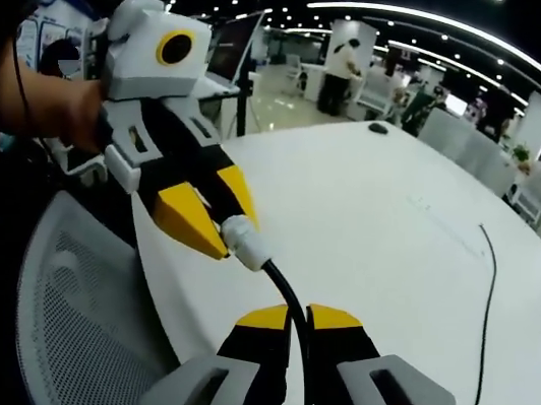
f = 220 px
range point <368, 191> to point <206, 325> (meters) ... 0.440
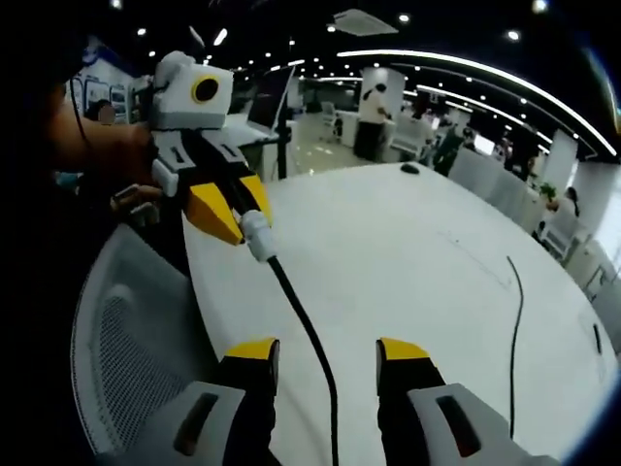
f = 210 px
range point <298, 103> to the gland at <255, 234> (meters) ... 5.954
